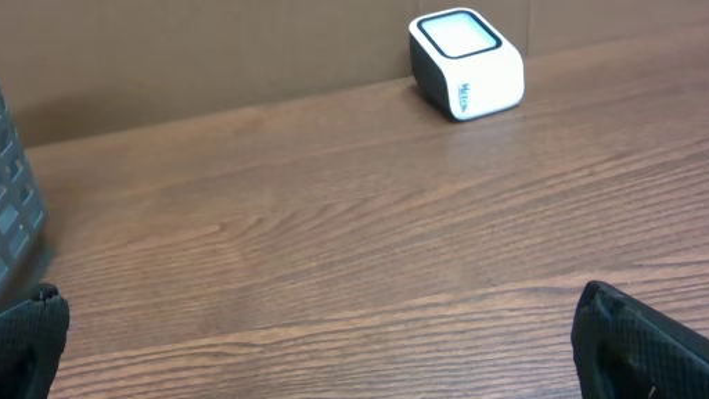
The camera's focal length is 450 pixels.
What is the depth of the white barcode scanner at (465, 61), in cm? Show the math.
True size ≈ 12.1 cm
Endpoints: (413, 75), (516, 49)
Size in the image = √((516 - 413)² + (75 - 49)²) = 106 px
Distance = focal length × true size / size in the image = 450 × 12.1 / 106 = 51.4 cm
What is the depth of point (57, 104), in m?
0.637
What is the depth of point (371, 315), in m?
0.292
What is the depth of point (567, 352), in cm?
24.7
